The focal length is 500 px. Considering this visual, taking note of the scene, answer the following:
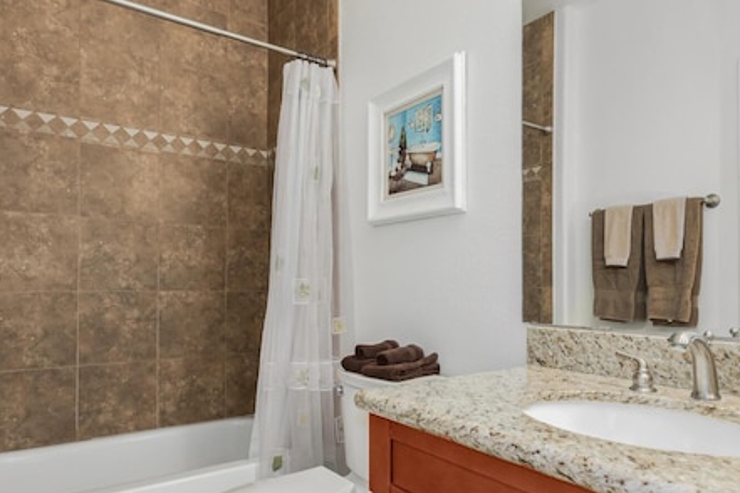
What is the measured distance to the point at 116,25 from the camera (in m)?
2.42

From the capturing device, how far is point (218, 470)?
5.95 feet

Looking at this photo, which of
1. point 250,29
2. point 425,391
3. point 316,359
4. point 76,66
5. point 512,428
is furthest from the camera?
point 250,29

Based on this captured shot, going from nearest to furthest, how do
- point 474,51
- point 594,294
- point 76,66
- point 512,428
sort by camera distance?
point 512,428 → point 594,294 → point 474,51 → point 76,66

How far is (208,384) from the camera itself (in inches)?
101

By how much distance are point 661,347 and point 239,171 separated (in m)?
2.26

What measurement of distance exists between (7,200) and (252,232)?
3.60 ft

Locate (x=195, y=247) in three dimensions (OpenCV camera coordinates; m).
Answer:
(-0.90, 0.01, 2.58)

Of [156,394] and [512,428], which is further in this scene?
[156,394]

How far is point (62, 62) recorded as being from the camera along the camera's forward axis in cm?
230

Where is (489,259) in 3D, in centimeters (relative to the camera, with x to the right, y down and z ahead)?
(36, 4, 149)

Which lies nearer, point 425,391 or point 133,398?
point 425,391

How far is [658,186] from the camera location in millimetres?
1090

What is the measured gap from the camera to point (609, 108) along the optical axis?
3.94 ft

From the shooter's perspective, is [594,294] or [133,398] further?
[133,398]

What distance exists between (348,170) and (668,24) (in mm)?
1293

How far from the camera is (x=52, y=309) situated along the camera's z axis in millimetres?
2206

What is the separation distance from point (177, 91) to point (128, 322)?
46.6 inches

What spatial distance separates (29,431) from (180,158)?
4.68 feet

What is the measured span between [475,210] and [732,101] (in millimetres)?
700

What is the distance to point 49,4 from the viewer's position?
2276 millimetres

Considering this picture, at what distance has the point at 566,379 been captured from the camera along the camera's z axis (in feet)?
3.63

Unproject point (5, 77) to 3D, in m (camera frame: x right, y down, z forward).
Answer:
(-1.55, -0.71, 2.17)
